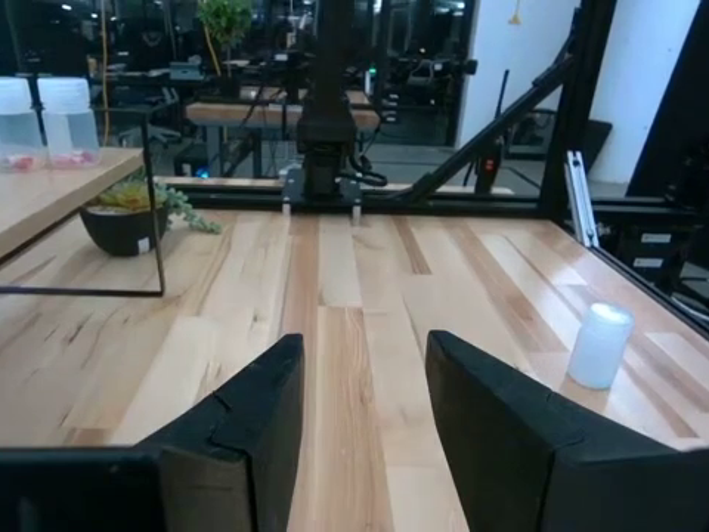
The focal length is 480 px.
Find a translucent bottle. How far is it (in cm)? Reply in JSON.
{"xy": [71, 139], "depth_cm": 37.4}
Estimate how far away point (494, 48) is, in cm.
367.9
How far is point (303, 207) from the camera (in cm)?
74.7
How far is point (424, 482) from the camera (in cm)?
28.9
